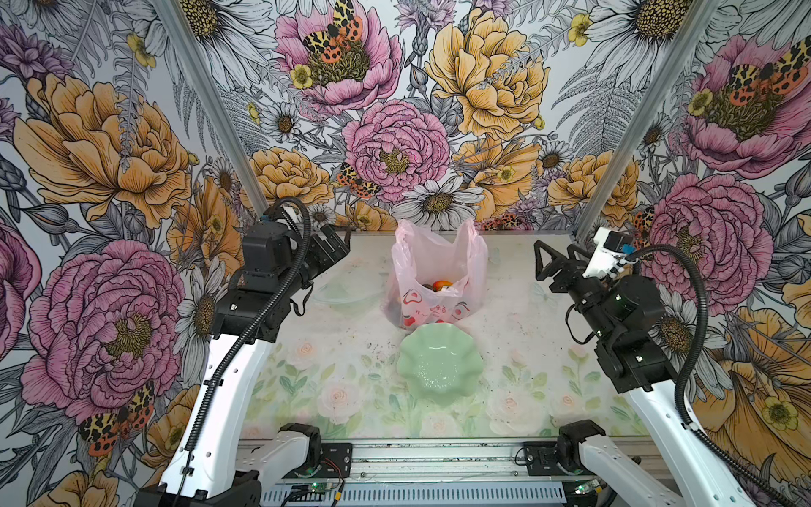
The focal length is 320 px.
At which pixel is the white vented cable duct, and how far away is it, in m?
(270, 493), 0.714 m
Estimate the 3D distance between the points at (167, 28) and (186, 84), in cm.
11.5
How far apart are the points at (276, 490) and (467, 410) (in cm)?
47.6
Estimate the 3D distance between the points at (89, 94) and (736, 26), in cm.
127.3
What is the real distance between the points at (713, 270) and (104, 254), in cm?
125.6
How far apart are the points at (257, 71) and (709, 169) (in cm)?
114.1
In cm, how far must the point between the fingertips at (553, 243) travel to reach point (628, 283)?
19.5
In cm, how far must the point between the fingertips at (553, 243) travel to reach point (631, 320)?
22.5
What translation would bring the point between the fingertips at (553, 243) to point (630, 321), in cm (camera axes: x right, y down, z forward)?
3.4, 12.6, -18.4
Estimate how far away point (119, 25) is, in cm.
62.1
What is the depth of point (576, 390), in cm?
86.3
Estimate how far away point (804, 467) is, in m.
0.559
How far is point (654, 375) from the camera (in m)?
0.469
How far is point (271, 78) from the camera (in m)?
0.864
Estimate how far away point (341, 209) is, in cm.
120.2
